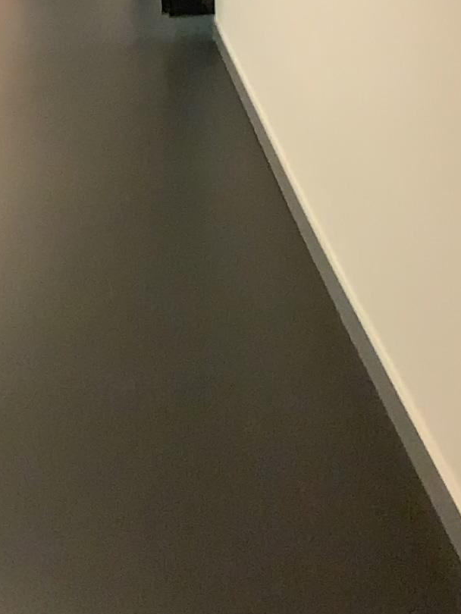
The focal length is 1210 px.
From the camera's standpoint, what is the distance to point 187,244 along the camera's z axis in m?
2.89

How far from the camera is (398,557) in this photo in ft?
6.29

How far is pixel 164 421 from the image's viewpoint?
2.26 m

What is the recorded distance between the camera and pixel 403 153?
204 cm

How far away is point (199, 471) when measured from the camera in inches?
83.5

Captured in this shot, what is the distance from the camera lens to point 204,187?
3.18 metres

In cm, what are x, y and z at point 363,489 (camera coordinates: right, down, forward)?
(22, 30, 206)

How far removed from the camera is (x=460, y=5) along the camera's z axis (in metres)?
1.67

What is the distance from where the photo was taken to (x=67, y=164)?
10.9ft

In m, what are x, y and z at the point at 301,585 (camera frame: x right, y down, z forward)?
(0.10, 0.41, 1.87)

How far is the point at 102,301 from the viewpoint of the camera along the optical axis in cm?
266
